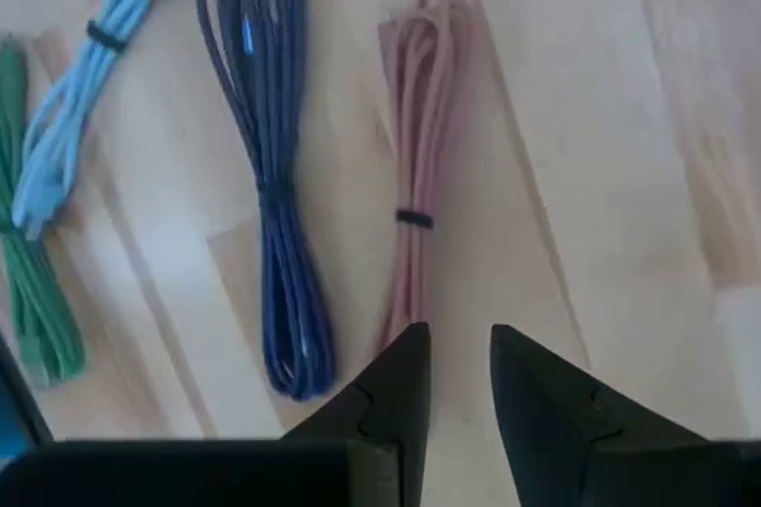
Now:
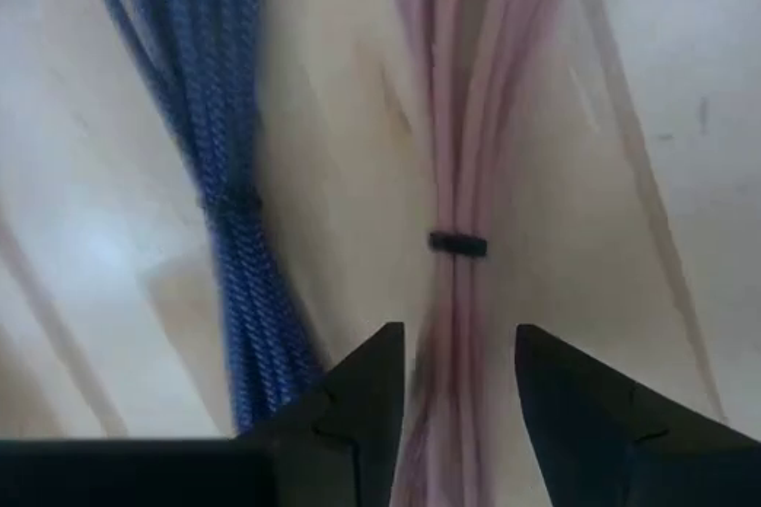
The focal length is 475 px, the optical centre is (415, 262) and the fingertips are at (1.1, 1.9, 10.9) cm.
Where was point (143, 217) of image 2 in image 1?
[215, 201]
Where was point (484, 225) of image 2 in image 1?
[430, 207]
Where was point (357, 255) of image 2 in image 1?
[352, 228]
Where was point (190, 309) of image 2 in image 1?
[240, 265]
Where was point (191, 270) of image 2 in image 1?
[244, 236]
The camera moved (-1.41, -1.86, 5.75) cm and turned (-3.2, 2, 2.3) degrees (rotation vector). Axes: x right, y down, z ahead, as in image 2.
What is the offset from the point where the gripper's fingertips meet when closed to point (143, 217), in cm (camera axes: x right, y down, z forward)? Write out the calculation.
In image 1: (215, 201)
Lens distortion: small
Without the rotation = (215, 201) rotated by (3.2, -2, -2.3) degrees = (190, 181)
Shift in x = 190 - 143 = 47 px
Pixels from centre = 190 - 415 = -225 px
Depth = (focal length * move right - pixels from centre * move ahead) / shift = (475 * (-1.41) - (-225) * 5.75) / 47 = (-669.75 - (-1293.75)) / 47 = 624 / 47 = 13.3 cm
Right of the camera = (x - centre x) * depth / focal length = (143 - 415) * 13.3 / 475 = -7.6 cm
Down from the camera = (y - centre y) * depth / focal length = (217 - 262) * 13.3 / 475 = -1.3 cm
Offset = (right, down, depth) - fingertips = (-7.6, -1.3, 13.3) - (1.1, 1.9, 10.9) = (-8.7, -3.2, 2.4) cm
Is that point where the fingertips would close? no
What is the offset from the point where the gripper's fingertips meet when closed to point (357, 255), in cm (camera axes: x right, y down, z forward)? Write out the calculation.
In image 1: (352, 228)
Lens distortion: small
Without the rotation = (352, 228) rotated by (3.2, -2, -2.3) degrees = (333, 204)
Shift in y = 204 - 255 = -51 px
Pixels from centre = 204 - 262 = -58 px
Depth = (focal length * move down - pixels from centre * move ahead) / shift = (475 * (-1.86) - (-58) * 5.75) / (-51) = (-883.5 - (-333.5)) / (-51) = -550 / (-51) = 10.8 cm
Right of the camera = (x - centre x) * depth / focal length = (357 - 415) * 10.8 / 475 = -1.3 cm
Down from the camera = (y - centre y) * depth / focal length = (255 - 262) * 10.8 / 475 = -0.2 cm
Offset = (right, down, depth) - fingertips = (-1.3, -0.2, 10.8) - (1.1, 1.9, 10.9) = (-2.4, -2.1, -0.1) cm
Is that point where the fingertips would close? no
